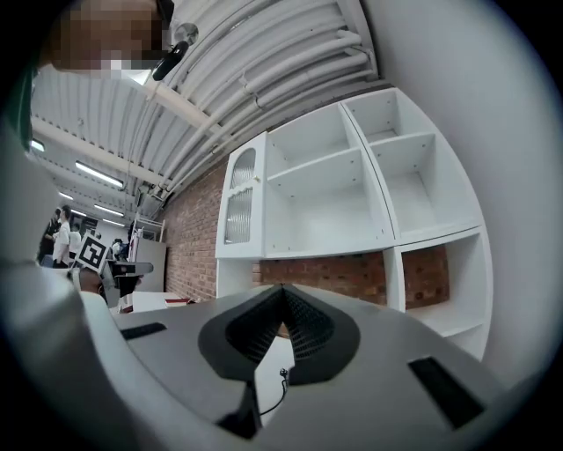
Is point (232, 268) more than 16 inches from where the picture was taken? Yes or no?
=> yes
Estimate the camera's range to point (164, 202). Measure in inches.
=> 114 inches
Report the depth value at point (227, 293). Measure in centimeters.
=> 60 centimeters
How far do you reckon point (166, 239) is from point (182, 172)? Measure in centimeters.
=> 145 centimeters
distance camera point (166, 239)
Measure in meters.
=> 2.18 meters
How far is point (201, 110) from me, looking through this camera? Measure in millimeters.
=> 1264 millimeters
